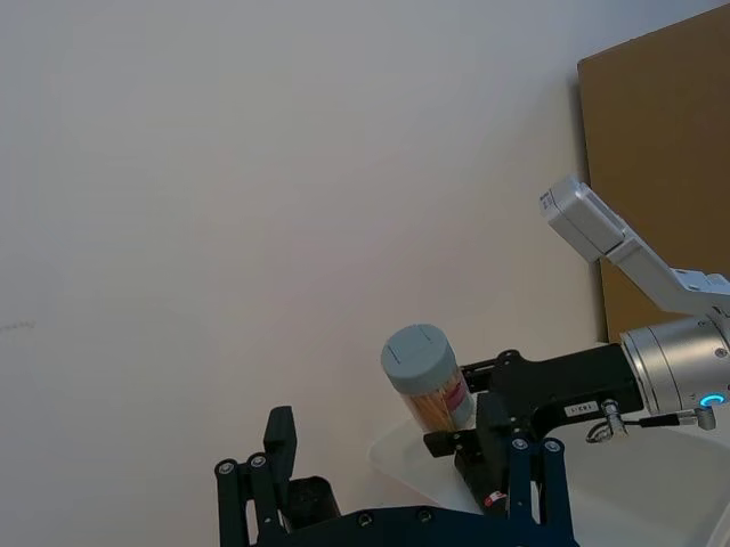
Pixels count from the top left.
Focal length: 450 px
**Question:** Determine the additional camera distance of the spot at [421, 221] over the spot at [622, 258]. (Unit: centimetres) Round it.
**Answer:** 34

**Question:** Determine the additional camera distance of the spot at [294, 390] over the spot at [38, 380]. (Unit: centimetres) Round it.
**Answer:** 14

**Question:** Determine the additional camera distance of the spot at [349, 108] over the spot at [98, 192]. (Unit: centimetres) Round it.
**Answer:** 15

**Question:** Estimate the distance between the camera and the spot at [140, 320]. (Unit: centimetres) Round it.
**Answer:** 40

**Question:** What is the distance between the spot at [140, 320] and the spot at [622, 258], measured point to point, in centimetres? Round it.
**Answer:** 39

